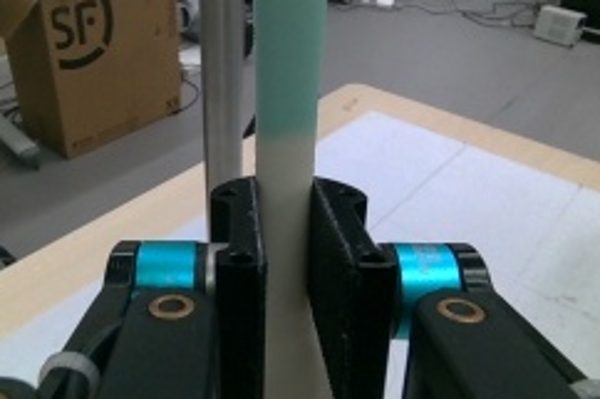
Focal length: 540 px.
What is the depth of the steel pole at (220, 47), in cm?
21.9
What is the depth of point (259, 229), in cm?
8.5
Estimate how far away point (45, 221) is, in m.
1.563
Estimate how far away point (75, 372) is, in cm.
6.2
